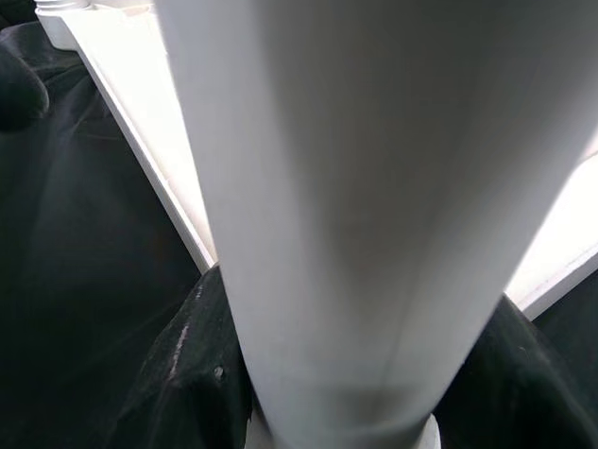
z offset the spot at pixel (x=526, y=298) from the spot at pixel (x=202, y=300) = 8.9 centimetres.
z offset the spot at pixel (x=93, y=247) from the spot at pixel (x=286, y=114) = 13.0 centimetres.
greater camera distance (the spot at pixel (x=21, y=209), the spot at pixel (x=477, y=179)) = The spot at pixel (x=21, y=209).
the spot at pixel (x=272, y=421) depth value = 6.6 centimetres.
